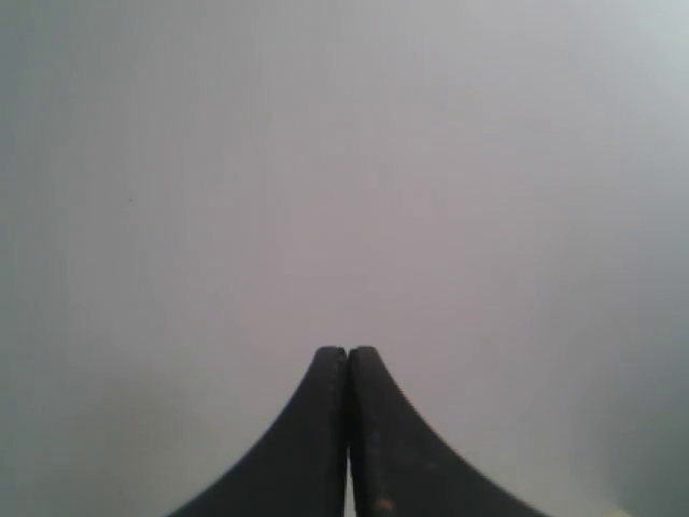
What's the camera's distance to pixel column 511, row 105? Answer: Roughly 0.570 m.
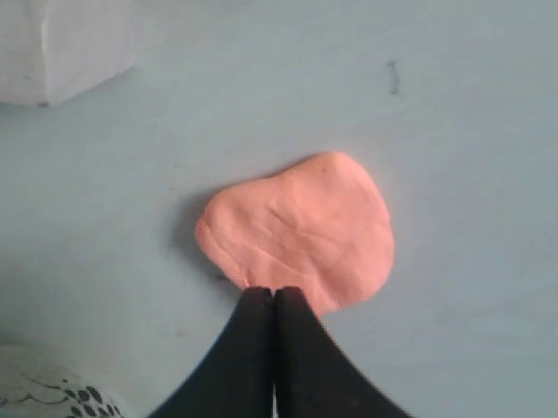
What's the camera's distance to pixel column 67, row 17? Answer: Roughly 0.106 m.
